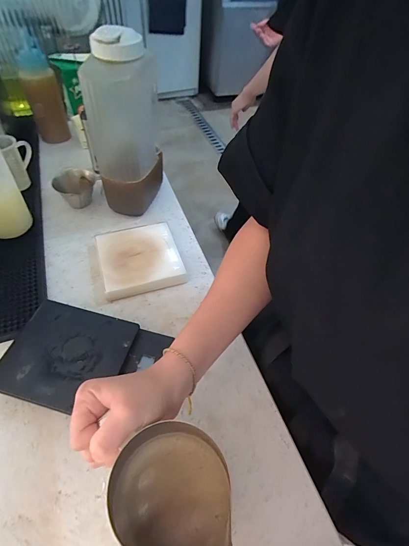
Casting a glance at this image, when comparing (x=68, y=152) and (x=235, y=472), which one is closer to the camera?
(x=235, y=472)

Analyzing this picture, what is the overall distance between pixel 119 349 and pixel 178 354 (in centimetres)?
13.0

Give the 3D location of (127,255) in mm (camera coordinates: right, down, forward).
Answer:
(-119, -27, 477)

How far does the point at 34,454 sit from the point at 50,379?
0.075 m

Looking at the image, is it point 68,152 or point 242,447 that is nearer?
point 242,447

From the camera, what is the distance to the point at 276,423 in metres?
0.357

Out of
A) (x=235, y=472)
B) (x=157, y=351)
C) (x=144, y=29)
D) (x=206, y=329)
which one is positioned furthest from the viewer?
(x=144, y=29)

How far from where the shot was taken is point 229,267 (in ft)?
1.073

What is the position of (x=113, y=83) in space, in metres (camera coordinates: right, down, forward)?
(-0.114, -0.237, 0.389)

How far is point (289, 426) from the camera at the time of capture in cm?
35.5

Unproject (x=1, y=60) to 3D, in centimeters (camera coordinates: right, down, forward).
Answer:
(-43.4, -45.5, 66.6)

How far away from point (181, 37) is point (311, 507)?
2.217m

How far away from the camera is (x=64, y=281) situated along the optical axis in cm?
46.6

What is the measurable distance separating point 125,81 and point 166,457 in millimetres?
421

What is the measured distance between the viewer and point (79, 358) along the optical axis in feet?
1.214

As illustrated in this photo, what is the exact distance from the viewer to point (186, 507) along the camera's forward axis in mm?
249

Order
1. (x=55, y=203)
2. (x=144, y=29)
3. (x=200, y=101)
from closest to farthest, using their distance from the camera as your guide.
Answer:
(x=55, y=203)
(x=144, y=29)
(x=200, y=101)

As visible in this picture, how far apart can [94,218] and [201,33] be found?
179.4cm

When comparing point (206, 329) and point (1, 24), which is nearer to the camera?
point (206, 329)

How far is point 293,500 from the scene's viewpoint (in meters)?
0.312

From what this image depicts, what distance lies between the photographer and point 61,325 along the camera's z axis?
15.52 inches

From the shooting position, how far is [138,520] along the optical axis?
236 millimetres

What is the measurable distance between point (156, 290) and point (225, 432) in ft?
0.695
